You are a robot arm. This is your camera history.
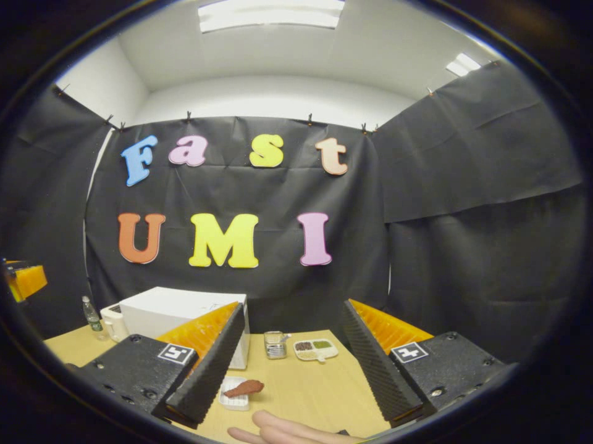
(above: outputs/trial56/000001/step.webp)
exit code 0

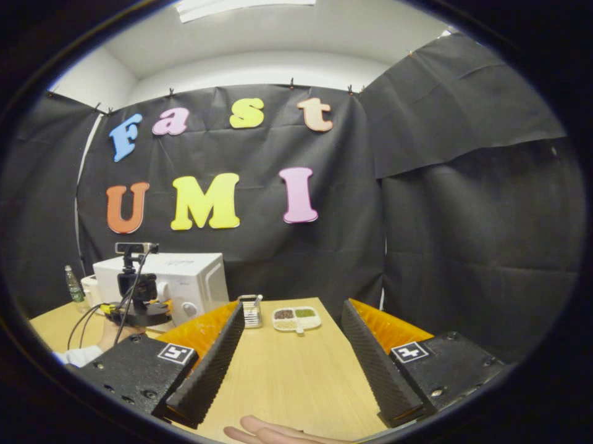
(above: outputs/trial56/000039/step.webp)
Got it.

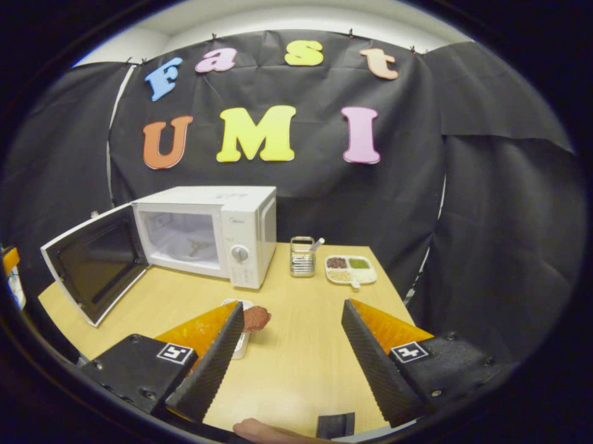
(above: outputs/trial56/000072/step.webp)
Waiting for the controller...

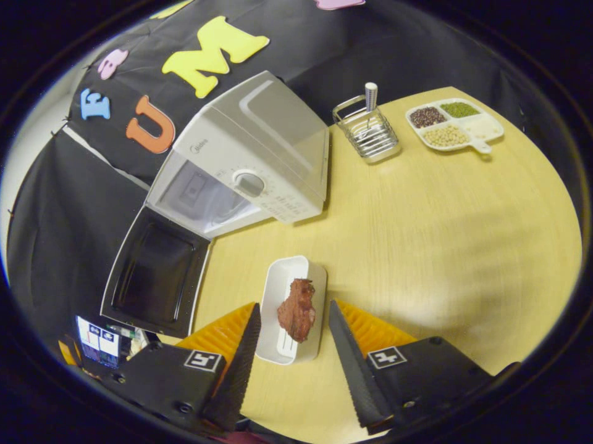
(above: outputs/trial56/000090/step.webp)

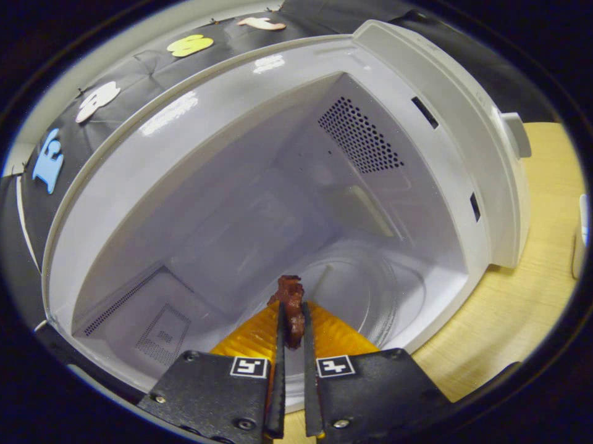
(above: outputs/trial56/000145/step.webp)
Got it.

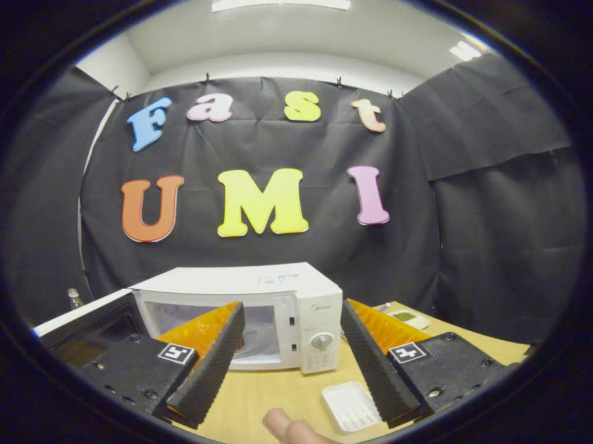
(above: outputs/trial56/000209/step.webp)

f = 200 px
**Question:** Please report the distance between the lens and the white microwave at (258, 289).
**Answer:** The distance from the camera to the white microwave at (258, 289) is 348 mm.

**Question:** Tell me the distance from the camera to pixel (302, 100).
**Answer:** In this image, the depth of pixel (302, 100) is roughly 873 mm.

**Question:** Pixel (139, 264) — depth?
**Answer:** The depth of pixel (139, 264) is 577 mm.

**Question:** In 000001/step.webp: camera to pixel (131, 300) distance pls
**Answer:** The picture puts pixel (131, 300) at a depth of 485 mm.

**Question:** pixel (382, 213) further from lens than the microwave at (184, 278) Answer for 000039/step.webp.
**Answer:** yes

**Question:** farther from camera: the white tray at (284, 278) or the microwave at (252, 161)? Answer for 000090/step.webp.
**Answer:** For the white tray at (284, 278) versus the microwave at (252, 161), the deeper object is the white tray.

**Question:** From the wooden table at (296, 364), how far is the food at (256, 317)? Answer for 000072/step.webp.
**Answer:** The wooden table at (296, 364) and the food at (256, 317) sit about 134 mm from each other.

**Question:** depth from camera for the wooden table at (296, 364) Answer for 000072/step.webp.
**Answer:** The wooden table at (296, 364) is at a depth of 272 mm.

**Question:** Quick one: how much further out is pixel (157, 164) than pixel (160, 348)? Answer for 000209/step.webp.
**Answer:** The depth of pixel (157, 164) exceeds that of pixel (160, 348) by 597 mm.

